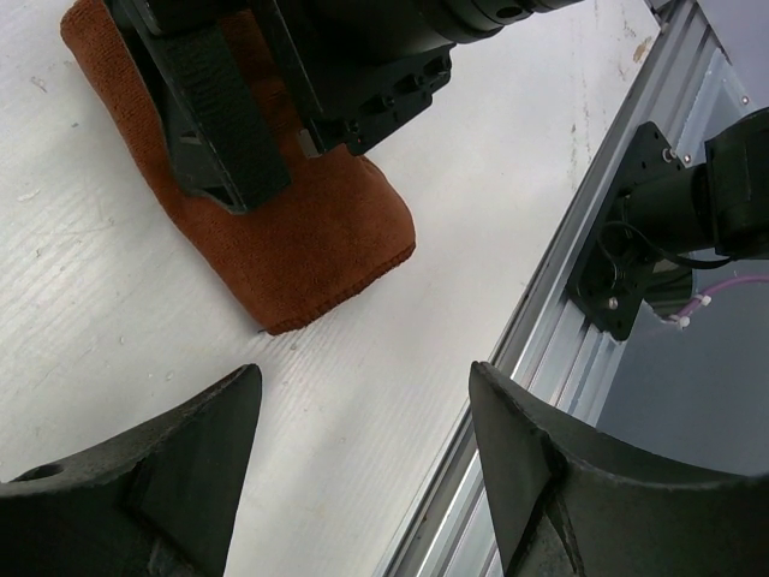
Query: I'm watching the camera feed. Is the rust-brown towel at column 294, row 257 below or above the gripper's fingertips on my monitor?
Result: above
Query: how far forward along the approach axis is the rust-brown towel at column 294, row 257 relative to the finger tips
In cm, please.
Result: 6.8
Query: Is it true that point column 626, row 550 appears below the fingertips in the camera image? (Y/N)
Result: Y
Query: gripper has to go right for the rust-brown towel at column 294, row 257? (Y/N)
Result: N
